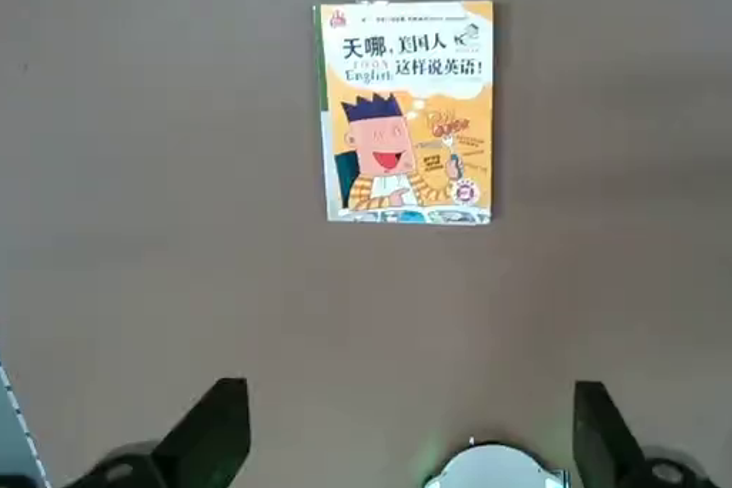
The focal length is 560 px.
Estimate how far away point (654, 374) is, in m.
0.696
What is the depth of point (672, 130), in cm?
60.0
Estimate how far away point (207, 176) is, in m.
0.657
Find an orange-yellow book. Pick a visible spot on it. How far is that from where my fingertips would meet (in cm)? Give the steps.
Where the fingertips would meet: pixel (414, 388), depth ≈ 15.6 cm
Orange-yellow book: pixel (405, 112), depth ≈ 58.8 cm
Ahead = object depth − fingertip depth = 58.8 − 15.6 = 43.2 cm
Right of the fingertips ≈ -3.1 cm
Down from the fingertips ≈ -15.4 cm
Total distance = √(ahead² + right² + down²) = √(43.2² + (-3.1)² + (-15.4)²) = 46.0 cm
